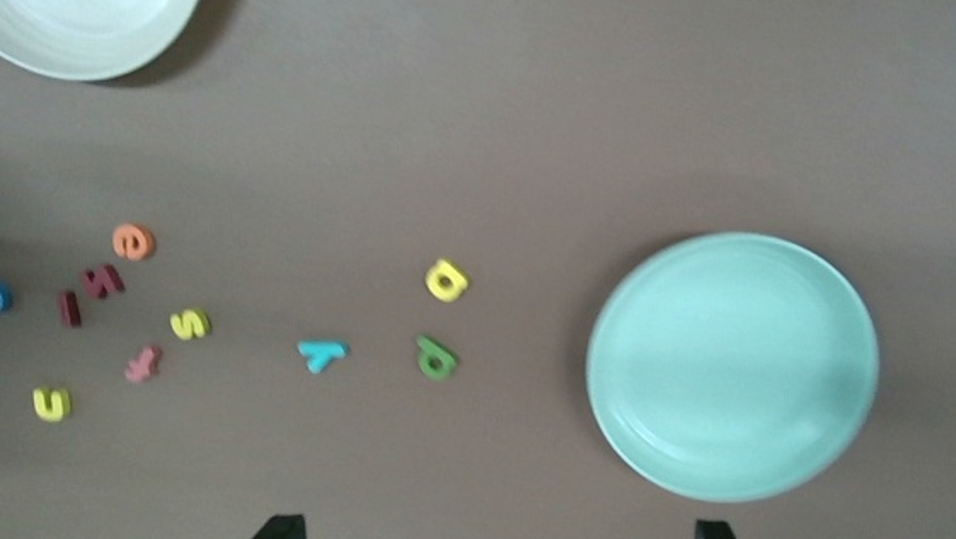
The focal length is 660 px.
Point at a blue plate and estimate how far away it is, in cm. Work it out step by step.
Location: (733, 355)
Opposite edges: (587, 367), (876, 367)
Size in the image = 876 − 587 = 289 px
Actual size ≈ 20.1 cm
Distance from the camera = focal length × actual size ÷ size in the image = 660 × 20.1 ÷ 289 = 45.9 cm
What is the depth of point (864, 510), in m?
0.509
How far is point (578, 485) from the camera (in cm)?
51.9
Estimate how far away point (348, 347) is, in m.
0.500
